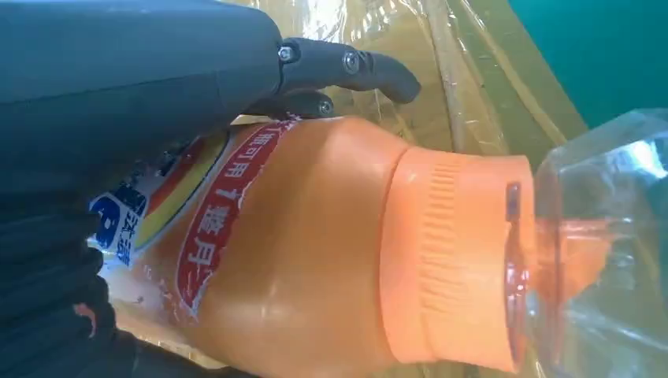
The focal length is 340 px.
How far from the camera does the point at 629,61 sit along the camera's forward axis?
0.131 meters

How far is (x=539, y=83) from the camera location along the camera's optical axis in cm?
14.4

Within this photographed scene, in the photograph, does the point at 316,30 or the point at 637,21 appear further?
the point at 316,30

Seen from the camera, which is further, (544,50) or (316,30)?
(316,30)

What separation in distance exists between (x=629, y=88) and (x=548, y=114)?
0.091 feet

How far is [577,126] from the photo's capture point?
130 millimetres

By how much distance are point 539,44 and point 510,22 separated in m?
0.021

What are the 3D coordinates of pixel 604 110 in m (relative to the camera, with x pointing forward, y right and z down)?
(0.128, 0.102, -0.031)

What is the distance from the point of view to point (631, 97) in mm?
125

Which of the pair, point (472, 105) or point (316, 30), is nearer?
point (472, 105)

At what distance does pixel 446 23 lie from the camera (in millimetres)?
179

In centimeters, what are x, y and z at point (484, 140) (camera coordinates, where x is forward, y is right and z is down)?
(14.4, 6.2, -2.2)

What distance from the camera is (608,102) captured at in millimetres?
128

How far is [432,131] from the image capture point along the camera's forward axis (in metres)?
0.155

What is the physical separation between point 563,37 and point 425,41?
63 millimetres

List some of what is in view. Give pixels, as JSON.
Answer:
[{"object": "orange bottle", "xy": [331, 261]}]

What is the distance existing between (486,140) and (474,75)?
0.036 metres

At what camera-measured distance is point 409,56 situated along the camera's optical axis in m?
0.179
